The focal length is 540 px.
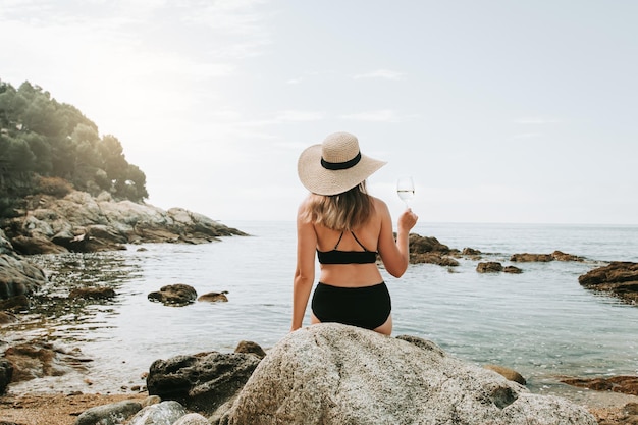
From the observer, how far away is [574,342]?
44.1 ft

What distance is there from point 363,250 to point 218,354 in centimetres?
364

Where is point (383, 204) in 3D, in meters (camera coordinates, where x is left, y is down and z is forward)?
(-0.59, -0.07, 4.89)

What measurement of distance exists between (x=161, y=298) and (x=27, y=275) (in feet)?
18.0

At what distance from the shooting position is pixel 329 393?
12.5ft

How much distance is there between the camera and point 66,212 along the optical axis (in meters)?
49.4

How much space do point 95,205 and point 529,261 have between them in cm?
4042

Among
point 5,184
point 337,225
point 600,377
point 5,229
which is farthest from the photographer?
point 5,184

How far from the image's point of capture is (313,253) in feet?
16.1

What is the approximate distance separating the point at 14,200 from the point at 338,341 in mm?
50087

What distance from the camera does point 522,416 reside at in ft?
12.2

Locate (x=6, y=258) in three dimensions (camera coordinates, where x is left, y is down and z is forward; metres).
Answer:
(11.68, 1.72, 20.17)

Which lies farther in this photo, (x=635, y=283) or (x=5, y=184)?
(x=5, y=184)

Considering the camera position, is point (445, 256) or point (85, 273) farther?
point (445, 256)

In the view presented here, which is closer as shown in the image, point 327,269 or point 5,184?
point 327,269

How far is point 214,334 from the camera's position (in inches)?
543

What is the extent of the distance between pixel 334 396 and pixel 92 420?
4.05m

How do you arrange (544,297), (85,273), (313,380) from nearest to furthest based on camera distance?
1. (313,380)
2. (544,297)
3. (85,273)

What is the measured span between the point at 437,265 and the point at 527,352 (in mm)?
23602

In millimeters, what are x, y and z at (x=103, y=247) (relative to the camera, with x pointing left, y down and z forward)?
(16825, 2705, 42094)

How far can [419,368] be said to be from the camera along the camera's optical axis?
4.11 m

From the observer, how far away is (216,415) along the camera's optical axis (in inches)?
244

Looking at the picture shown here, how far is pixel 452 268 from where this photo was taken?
1323 inches
